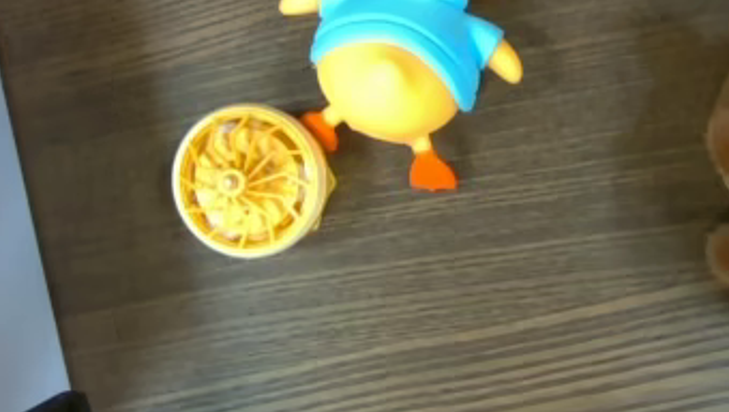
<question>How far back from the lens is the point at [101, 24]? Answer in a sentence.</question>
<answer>From the lens, the point at [101, 24] is about 26.8 centimeters away.</answer>
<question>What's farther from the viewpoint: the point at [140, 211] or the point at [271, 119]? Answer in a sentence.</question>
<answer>In terms of distance to the camera, between the point at [140, 211] and the point at [271, 119] the larger belongs to the point at [140, 211].</answer>
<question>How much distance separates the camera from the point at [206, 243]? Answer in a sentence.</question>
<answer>The point at [206, 243] appears at a camera distance of 26.6 centimeters.</answer>
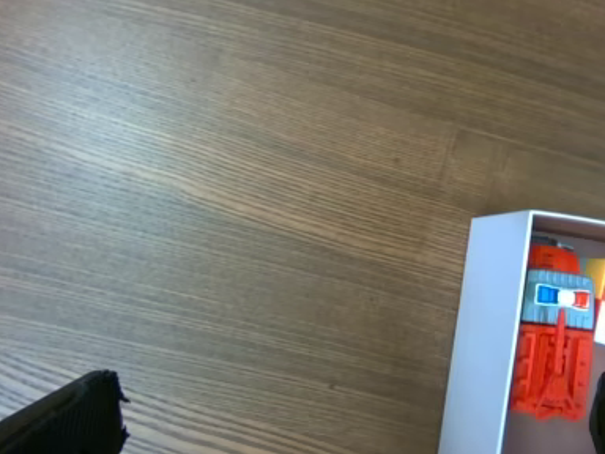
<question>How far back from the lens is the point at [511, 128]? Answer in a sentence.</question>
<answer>From the lens, the point at [511, 128] is about 33.3 centimeters away.</answer>
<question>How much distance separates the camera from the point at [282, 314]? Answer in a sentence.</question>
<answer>The point at [282, 314] appears at a camera distance of 33.0 centimeters.</answer>
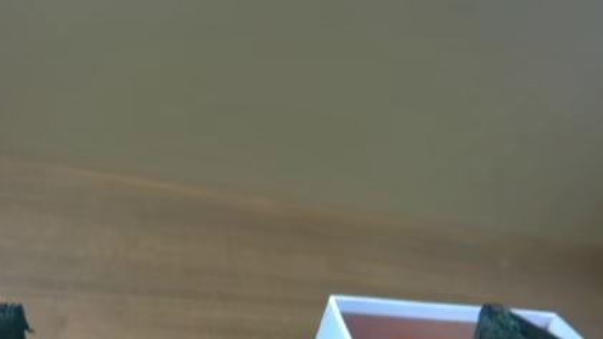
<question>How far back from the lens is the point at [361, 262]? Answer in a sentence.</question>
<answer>From the lens, the point at [361, 262] is about 57.0 centimeters away.</answer>
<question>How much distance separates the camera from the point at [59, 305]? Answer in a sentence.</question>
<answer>The point at [59, 305] appears at a camera distance of 37.3 centimeters.</answer>
